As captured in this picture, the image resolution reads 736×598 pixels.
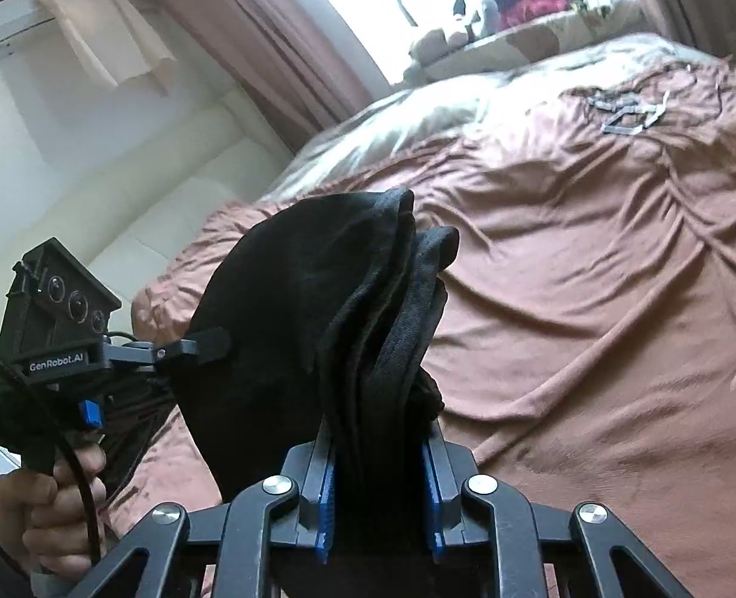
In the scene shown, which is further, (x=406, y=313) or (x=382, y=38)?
(x=382, y=38)

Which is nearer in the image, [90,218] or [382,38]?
[90,218]

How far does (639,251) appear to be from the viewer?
27.7cm

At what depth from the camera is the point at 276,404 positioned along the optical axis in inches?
5.34

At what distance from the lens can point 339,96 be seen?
4.956 feet

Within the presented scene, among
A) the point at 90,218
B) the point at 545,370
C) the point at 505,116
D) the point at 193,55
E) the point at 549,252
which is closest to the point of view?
the point at 545,370

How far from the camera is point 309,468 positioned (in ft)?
0.281

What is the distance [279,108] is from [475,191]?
1465mm

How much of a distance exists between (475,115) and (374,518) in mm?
996

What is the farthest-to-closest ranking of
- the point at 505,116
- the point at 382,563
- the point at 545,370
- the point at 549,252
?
the point at 505,116 → the point at 549,252 → the point at 545,370 → the point at 382,563

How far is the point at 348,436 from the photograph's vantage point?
94 mm

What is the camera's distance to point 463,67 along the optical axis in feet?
4.129

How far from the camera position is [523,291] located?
0.339 m

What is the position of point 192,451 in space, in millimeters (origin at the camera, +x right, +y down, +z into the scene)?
(-254, 217, 464)

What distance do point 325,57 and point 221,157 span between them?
0.648m

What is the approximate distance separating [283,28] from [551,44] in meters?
1.110

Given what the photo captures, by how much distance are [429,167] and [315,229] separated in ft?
2.097

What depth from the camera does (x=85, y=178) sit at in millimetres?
964

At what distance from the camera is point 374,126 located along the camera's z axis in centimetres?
105.6

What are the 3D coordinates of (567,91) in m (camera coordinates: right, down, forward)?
(0.411, -0.438, 0.609)

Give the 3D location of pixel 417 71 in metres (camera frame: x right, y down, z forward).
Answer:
(0.201, -0.954, 1.343)

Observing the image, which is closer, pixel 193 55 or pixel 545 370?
pixel 545 370
